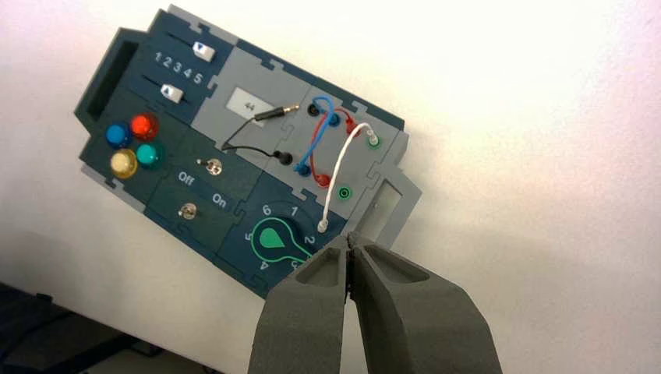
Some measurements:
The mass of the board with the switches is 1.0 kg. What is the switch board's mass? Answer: The switch board's mass is 1.0 kg.
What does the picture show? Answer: A gripper reaches toward a board with sliders, switches, colored buttons, plugged wires and a rotary dial on a pale surface.
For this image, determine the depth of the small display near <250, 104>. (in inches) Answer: About 13.6 inches
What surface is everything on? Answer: A plain whitish tabletop
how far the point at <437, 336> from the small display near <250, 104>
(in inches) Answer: About 12.5 inches
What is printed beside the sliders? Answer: The numbers 1 to 5
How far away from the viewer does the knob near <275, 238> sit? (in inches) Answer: About 12.0 inches
